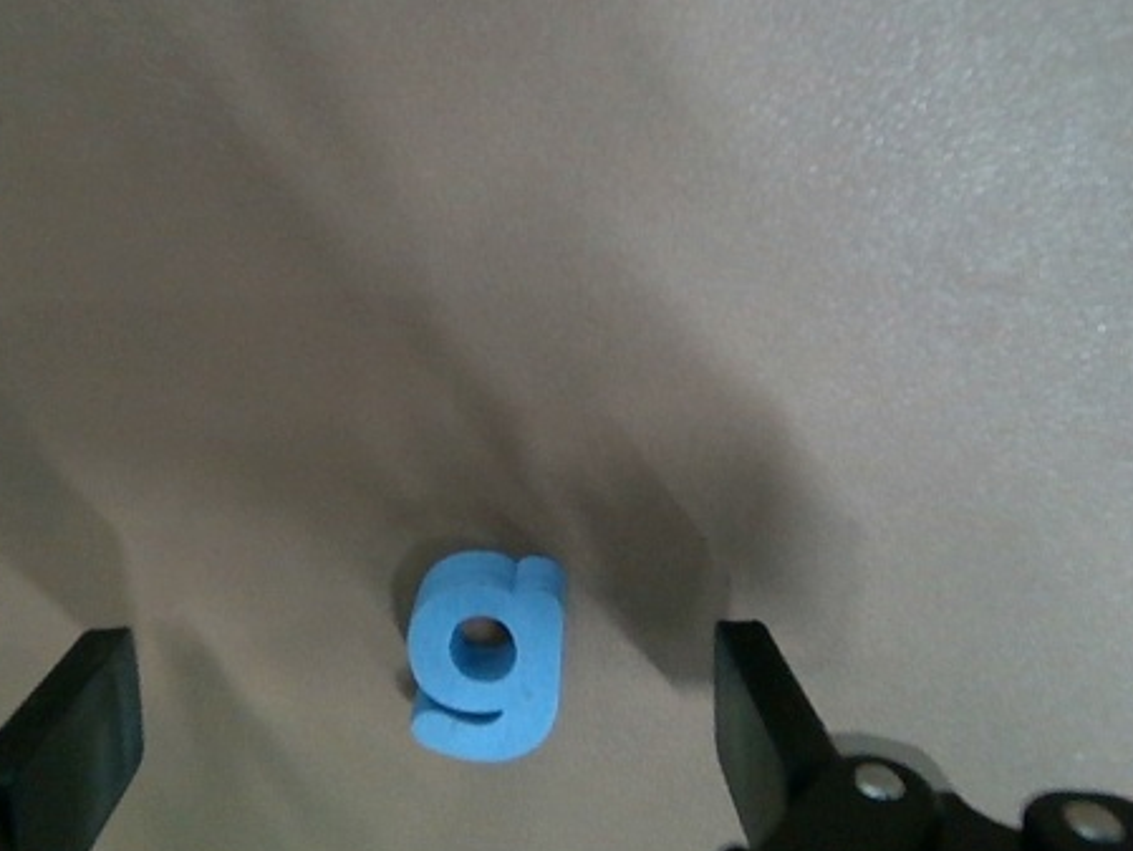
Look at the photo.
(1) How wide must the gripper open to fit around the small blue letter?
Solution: 23 millimeters
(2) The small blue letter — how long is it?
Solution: 34 millimeters
